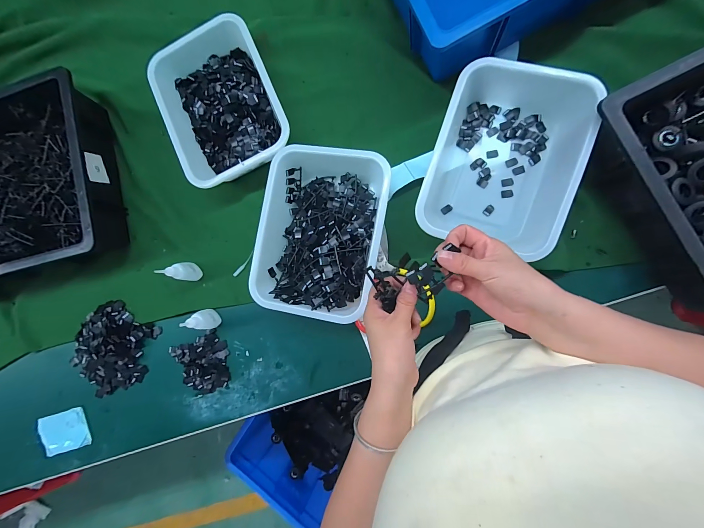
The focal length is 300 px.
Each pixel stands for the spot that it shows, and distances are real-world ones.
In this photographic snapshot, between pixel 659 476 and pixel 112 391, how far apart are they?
738mm

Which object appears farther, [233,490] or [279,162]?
[233,490]

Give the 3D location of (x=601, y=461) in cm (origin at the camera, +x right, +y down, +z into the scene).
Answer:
(11.7, 9.3, 14.1)

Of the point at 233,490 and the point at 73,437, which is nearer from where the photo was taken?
the point at 73,437

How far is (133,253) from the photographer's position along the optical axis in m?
0.567

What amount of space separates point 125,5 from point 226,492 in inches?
65.71

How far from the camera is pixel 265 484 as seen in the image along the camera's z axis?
3.191 feet

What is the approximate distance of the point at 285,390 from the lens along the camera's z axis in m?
0.506

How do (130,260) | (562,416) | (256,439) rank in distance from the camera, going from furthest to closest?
1. (256,439)
2. (130,260)
3. (562,416)

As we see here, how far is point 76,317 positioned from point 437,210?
72.4 centimetres

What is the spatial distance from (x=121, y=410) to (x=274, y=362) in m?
0.323

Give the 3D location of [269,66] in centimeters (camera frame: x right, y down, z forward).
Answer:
(-14.0, -33.4, 50.9)

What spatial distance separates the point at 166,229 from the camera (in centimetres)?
53.9

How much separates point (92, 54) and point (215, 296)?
51.1 cm

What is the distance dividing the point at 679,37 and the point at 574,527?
641mm

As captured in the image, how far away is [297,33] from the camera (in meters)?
0.510

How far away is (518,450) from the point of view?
0.522 ft

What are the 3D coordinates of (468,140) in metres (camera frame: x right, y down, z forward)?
(0.180, -0.190, 0.464)

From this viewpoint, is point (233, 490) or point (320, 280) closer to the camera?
point (320, 280)

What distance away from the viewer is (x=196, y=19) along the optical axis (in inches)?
21.70

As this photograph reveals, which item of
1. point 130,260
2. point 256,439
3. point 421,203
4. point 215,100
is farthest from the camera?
point 256,439

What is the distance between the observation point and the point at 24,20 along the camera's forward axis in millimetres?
599

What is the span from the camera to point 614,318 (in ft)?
0.807
